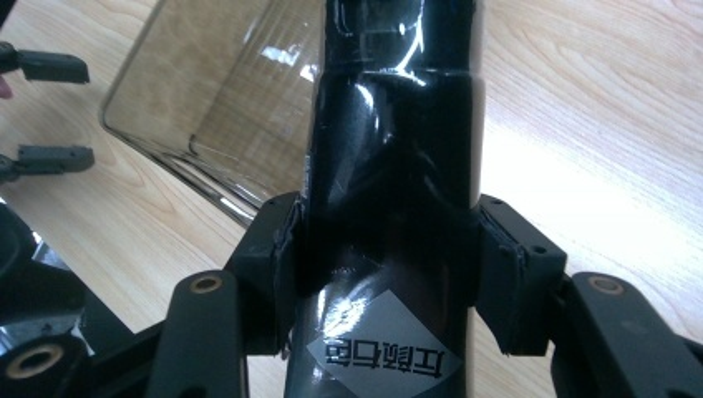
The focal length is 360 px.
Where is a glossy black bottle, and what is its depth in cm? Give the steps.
Location: (393, 161)
Endpoints: (302, 192), (474, 206)
Size in the image = √((474 − 302)² + (206 − 192)²) = 173 px
Physical size ≈ 4.0 cm
Distance = focal length × physical size / size in the image = 360 × 4.0 / 173 = 8.3 cm
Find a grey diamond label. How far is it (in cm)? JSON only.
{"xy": [387, 359], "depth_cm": 7.8}
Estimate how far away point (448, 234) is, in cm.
8.0
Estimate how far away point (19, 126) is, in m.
0.346
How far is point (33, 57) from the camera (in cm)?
25.5
